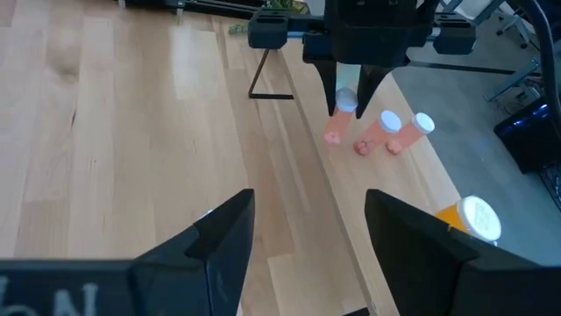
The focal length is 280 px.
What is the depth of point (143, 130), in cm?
43.4
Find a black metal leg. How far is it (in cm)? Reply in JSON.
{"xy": [254, 96], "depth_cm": 54.6}
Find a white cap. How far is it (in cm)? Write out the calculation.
Position in the image: (423, 122)
Edge pixels: (415, 114), (431, 130)
Span in the image = √((431 - 415)² + (130 - 114)²) = 23 px
True span ≈ 2.7 cm
Depth = focal length × true span / span in the image = 280 × 2.7 / 23 = 32.9 cm
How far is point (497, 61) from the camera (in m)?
3.40
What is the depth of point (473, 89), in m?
2.85
